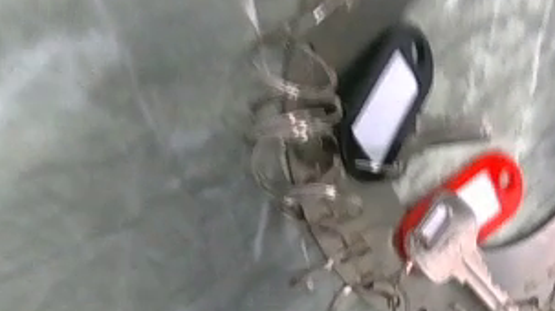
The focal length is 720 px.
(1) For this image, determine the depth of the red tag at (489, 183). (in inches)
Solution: Somewhere near 8.6 in.
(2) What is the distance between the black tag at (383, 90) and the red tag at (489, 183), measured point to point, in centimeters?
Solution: It comes to 5.3 cm.
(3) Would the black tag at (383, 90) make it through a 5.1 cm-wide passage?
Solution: Yes.
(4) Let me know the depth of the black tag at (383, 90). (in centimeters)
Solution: About 18.4 cm from the camera.
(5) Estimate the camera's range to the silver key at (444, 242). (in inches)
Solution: It's roughly 8.3 in from the lens.
